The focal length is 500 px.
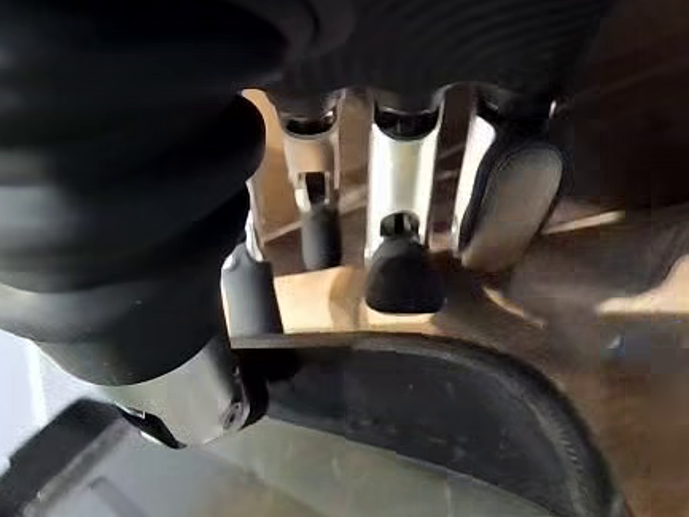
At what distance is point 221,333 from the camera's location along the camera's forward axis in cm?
9.2

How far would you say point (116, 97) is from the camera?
0.153 feet

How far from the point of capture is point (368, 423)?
124 millimetres

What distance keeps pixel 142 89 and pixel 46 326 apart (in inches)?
1.37

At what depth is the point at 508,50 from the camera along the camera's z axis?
3.08 inches

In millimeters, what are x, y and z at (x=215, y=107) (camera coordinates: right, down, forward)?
(-14, -16, 57)

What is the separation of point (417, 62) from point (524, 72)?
0.020 metres

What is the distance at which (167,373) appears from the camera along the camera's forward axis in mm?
84

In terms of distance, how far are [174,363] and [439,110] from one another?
8.3 cm

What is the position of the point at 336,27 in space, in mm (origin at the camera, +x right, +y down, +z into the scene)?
(-1, -27, 64)

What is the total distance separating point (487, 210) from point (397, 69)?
0.046 metres

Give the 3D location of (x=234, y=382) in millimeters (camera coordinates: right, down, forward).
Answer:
(-24, 27, 106)

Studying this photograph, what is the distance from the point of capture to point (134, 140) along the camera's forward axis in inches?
1.96

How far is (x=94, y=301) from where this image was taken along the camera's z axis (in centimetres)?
6.0

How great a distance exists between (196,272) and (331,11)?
35mm

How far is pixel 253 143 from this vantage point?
0.069m

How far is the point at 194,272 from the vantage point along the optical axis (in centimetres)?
6.7
